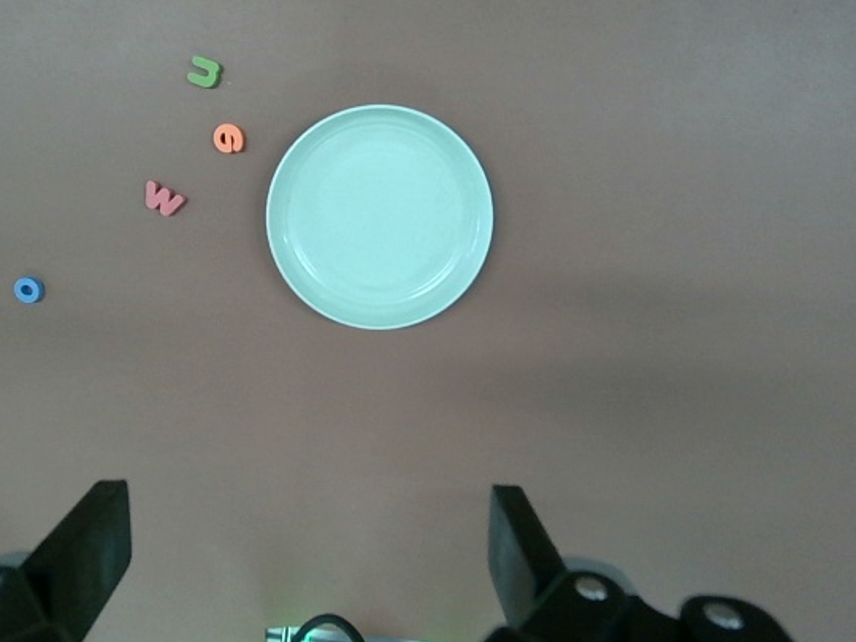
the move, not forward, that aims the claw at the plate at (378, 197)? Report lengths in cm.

3.4 cm to the right / 8.4 cm up

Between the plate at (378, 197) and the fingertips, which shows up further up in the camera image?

The plate at (378, 197)

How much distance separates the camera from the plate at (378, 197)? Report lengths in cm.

About 55.2 cm

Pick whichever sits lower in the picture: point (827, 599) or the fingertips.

Point (827, 599)

